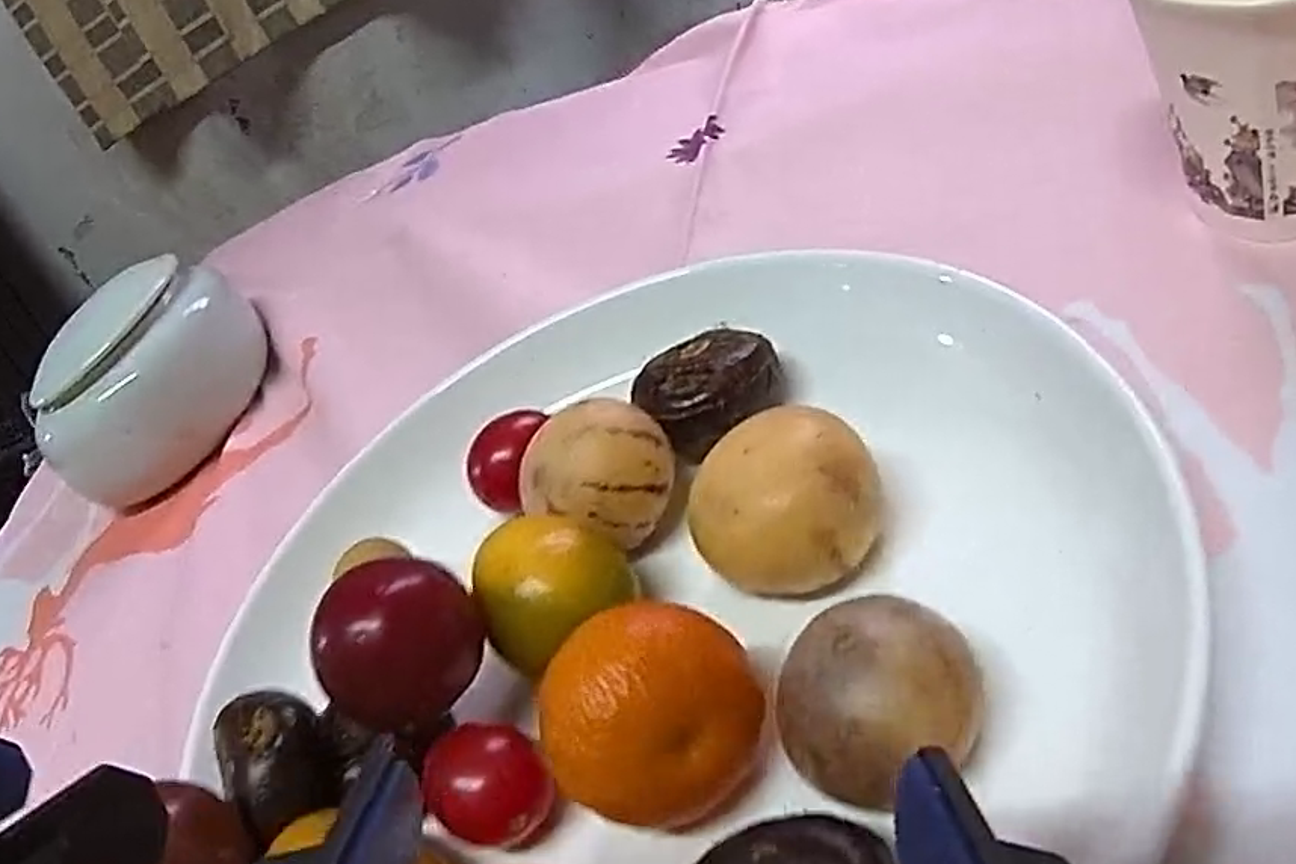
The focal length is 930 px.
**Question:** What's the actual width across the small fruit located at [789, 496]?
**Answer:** about 4.4 centimeters

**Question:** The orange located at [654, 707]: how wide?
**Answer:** about 4.4 centimeters

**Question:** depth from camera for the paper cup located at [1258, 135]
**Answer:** about 19.5 centimeters

